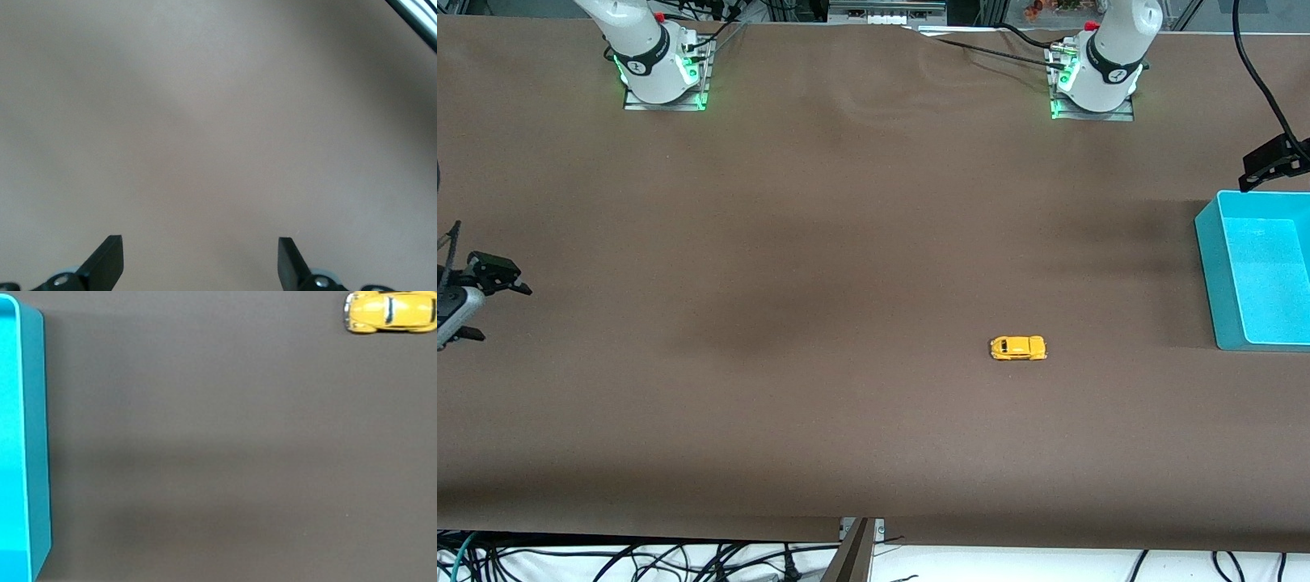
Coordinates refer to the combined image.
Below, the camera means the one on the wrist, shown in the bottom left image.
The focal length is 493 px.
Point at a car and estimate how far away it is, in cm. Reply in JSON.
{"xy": [397, 311], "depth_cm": 53.4}
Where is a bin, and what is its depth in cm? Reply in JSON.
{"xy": [33, 439], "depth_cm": 52.3}
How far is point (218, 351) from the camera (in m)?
0.568
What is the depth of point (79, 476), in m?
0.597
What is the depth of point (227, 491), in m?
0.600
